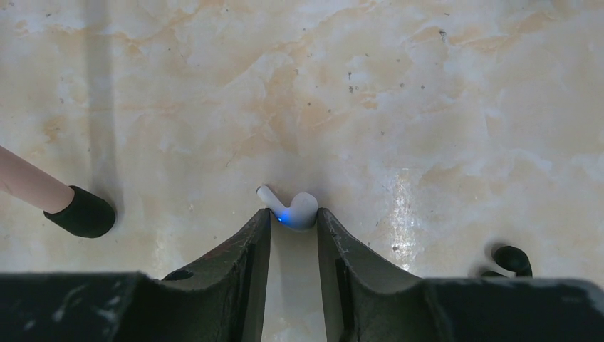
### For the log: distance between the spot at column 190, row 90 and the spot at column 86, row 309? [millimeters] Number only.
144

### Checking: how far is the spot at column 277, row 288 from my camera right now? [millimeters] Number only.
153

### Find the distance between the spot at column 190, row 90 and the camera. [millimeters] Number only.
159

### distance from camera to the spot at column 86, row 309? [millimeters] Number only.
31

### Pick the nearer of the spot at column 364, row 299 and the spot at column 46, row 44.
spot at column 364, row 299

